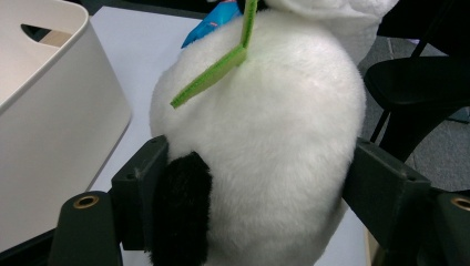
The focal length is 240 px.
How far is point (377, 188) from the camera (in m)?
0.07
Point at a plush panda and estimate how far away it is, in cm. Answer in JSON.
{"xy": [262, 135], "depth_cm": 7.3}
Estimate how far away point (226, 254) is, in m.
0.08
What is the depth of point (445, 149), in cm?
109.4
